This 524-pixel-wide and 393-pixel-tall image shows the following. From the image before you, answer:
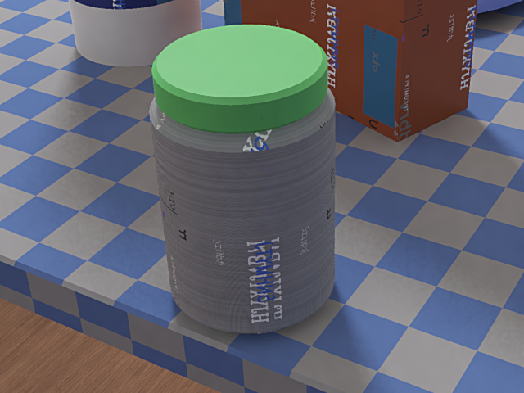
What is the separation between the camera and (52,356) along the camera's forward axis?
163.1cm

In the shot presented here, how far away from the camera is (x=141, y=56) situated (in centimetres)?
61.2

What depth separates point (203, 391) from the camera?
60.91 inches

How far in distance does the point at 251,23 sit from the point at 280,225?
25.8 centimetres

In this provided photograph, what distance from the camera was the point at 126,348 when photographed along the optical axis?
42.9 centimetres

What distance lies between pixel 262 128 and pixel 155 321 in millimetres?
114

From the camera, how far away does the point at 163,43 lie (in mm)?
613

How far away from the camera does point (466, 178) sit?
0.489 metres

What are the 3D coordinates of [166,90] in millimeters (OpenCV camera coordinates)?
(-35, -39, 343)

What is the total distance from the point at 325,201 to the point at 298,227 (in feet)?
0.055

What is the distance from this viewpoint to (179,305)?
40.2 cm

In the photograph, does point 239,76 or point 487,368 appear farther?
point 487,368

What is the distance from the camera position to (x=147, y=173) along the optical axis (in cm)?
50.5

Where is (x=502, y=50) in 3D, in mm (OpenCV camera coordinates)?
(157, -96, 613)

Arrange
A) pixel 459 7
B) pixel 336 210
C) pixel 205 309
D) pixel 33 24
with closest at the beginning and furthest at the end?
pixel 205 309, pixel 336 210, pixel 459 7, pixel 33 24

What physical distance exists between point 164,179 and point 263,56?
0.201ft

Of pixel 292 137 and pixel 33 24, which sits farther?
pixel 33 24
